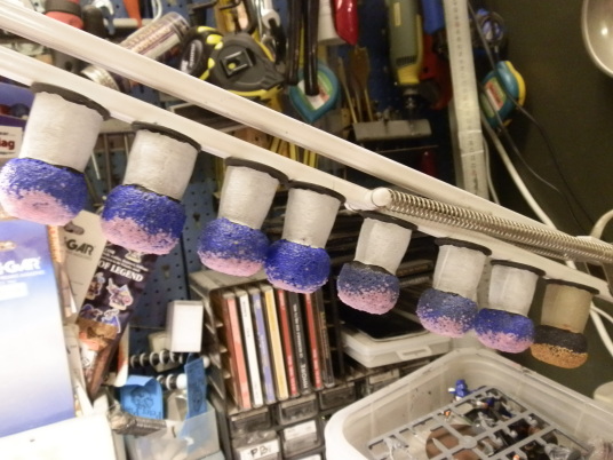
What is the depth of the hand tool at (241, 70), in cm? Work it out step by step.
Opposite edges: (207, 78), (283, 78)
True size across the line of sight ≈ 9.3 cm
Apparent size = 283 - 207 = 76 px
Focal length ≈ 500 px
Depth = focal length · true size / apparent size = 500 · 9.3 / 76 = 61.2 cm
